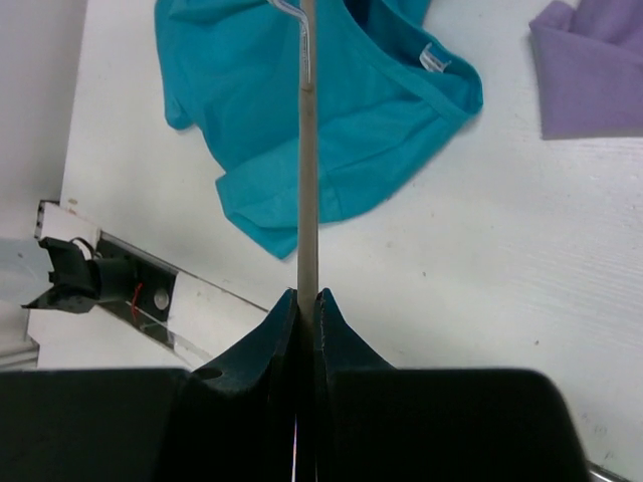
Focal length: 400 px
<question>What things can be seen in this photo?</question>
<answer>Teal fabric, purple fabric, a pale surface, black gripper parts, a thin grey strip, a black device</answer>
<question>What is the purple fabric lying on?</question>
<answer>The pale, light-colored surface</answer>
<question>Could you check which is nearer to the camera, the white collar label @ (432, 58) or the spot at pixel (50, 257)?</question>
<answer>the white collar label @ (432, 58)</answer>
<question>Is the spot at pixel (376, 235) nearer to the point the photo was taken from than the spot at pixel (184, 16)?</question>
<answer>yes</answer>
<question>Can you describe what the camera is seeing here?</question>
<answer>The view looks down on a pale, light-colored surface with crumpled teal fabric on it and a piece of purple fabric near the right edge. Black gripper parts fill the bottom of the view, and a thin grey strip runs up the middle in front of the teal fabric. At the left there is a black mechanical device by the edge of the surface.</answer>
